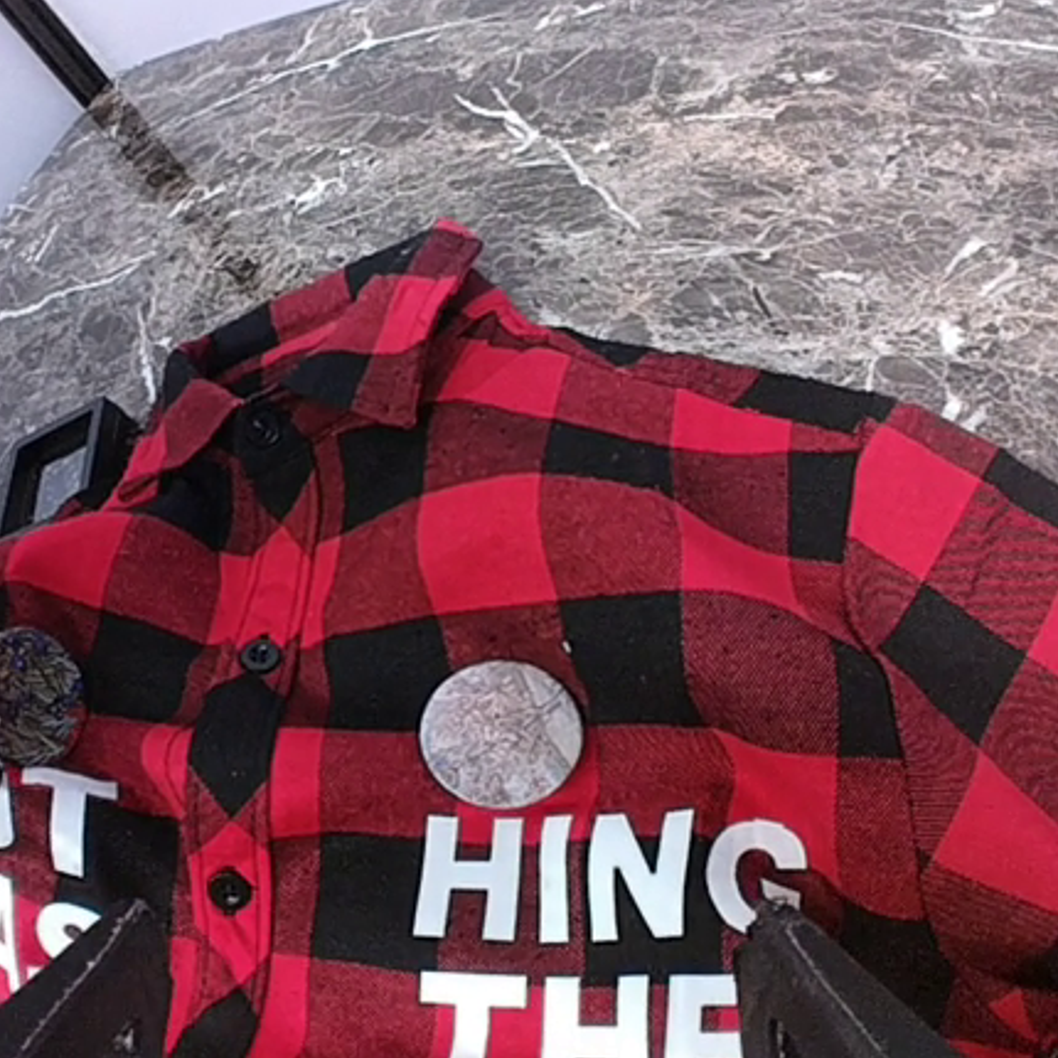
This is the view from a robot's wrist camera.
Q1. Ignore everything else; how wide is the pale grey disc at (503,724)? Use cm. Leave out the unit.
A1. 4.3

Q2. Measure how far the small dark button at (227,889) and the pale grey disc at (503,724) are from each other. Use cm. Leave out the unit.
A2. 9.4

